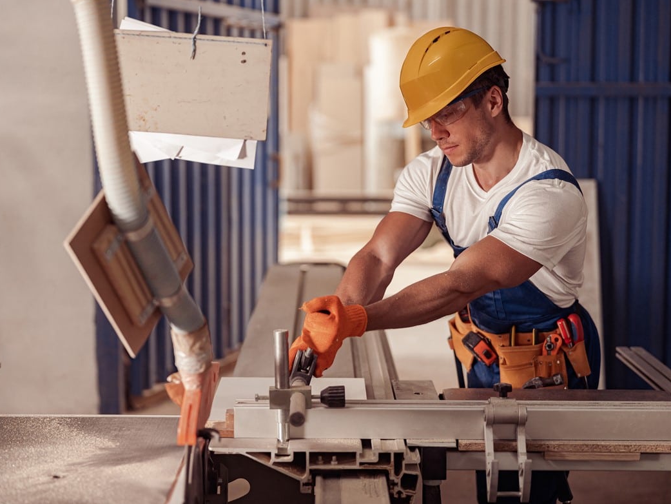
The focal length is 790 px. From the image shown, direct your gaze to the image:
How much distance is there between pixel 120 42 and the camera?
2090 millimetres

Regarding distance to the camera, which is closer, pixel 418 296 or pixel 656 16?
pixel 418 296

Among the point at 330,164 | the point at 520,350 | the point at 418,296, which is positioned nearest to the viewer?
the point at 418,296

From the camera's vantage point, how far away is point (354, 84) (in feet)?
30.4

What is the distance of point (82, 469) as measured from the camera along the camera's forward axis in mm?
1648

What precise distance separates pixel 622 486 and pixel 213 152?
2756 millimetres

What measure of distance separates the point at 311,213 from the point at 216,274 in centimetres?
483

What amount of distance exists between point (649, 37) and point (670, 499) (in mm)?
2471

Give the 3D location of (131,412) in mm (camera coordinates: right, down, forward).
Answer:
(-1164, 911, 4479)

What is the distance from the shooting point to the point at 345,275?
2536 mm

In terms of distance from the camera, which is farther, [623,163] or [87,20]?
[623,163]

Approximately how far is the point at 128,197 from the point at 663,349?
13.6 ft

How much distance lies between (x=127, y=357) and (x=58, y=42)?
176 cm

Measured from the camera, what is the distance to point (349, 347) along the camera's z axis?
2573mm

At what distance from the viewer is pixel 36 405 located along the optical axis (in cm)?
402

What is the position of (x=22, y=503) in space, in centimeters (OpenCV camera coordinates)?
(-60, 48, 150)

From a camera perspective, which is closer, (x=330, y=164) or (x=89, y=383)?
(x=89, y=383)

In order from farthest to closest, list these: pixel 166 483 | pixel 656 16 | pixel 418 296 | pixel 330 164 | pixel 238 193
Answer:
1. pixel 330 164
2. pixel 238 193
3. pixel 656 16
4. pixel 418 296
5. pixel 166 483

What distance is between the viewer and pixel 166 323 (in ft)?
15.1

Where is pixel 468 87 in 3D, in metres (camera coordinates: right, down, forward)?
(0.39, -0.48, 2.32)

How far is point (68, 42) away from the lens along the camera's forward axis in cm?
370

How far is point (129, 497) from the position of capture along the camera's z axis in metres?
1.52

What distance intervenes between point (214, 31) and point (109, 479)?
375 centimetres
